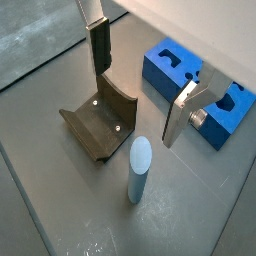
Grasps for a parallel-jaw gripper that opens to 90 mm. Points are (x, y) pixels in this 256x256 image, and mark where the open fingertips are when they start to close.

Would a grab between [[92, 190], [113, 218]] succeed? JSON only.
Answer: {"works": false, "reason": "misses"}

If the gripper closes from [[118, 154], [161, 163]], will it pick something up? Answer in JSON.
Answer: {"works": true}

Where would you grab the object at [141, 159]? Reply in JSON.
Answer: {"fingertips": [[122, 166], [156, 168]]}

